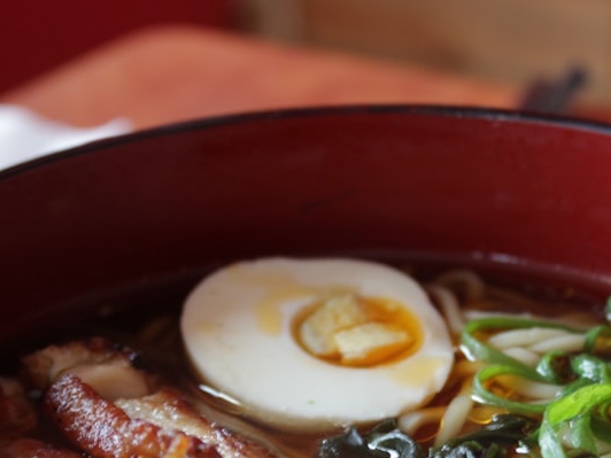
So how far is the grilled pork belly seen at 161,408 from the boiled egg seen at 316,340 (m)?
Straight line: 0.044 m.
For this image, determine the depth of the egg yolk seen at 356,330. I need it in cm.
About 37.6 cm.
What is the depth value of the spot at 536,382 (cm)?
The camera is 36.2 cm from the spot at 536,382.
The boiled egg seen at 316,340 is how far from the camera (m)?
Close to 0.378 m.
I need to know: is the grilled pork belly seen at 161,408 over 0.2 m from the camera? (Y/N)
Y
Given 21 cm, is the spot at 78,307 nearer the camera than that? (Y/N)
N
